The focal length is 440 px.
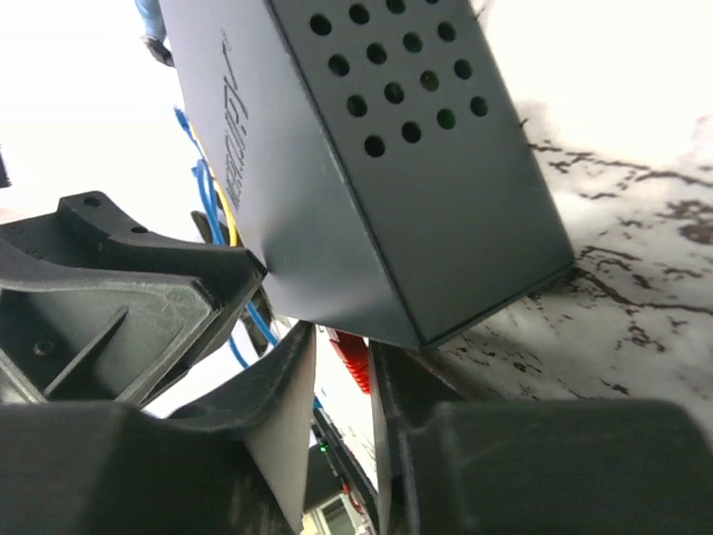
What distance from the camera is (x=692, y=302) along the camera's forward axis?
4.5 centimetres

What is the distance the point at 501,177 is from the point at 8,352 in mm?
180

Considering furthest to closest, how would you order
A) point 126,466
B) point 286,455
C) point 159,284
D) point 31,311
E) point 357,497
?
point 357,497, point 31,311, point 159,284, point 286,455, point 126,466

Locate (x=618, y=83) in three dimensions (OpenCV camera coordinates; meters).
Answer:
(0.026, -0.018, 0.043)

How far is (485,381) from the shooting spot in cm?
9.6

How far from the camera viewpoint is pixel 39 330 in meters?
0.17

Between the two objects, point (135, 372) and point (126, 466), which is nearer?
point (126, 466)

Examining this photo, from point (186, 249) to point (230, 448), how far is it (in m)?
0.14

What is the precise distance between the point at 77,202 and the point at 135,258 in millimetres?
49

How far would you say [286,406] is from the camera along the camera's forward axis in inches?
3.51

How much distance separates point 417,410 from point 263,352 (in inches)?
22.04

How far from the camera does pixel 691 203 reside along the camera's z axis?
4.1 cm

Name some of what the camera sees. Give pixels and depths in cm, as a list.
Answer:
- switch (379, 167): 5.6 cm
- plug (354, 359): 15.3 cm

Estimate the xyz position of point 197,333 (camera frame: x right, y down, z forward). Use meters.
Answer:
(-0.054, 0.021, 0.146)

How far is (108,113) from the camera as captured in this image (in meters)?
0.59

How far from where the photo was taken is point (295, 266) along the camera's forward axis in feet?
0.37

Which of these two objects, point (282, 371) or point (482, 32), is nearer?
point (482, 32)

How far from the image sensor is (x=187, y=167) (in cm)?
64.2
